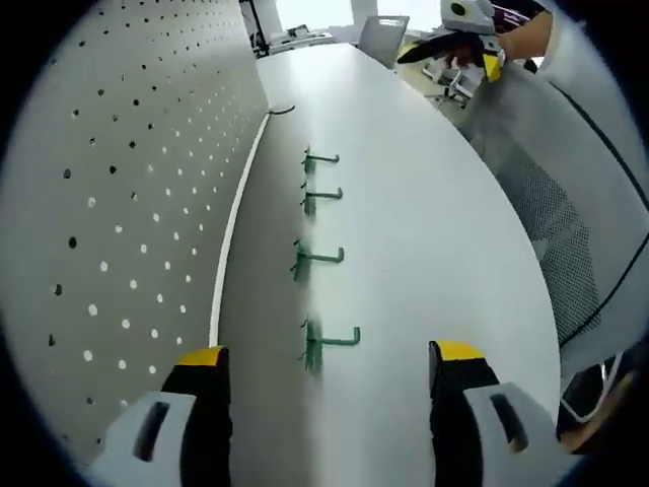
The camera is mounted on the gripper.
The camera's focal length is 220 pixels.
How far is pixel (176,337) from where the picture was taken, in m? The distance between the lens and pixel (176,337) is 0.122 metres.
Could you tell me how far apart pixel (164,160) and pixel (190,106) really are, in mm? A straight line from pixel (164,160) to pixel (190,106) would be 73 millimetres long.
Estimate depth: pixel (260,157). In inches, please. The z-distance from the camera to pixel (260,157) is 11.9 inches.
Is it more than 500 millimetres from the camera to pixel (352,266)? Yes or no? No.
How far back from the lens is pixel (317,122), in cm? The depth of pixel (317,122) is 33.6 centimetres.
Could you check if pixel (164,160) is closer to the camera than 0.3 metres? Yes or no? Yes.
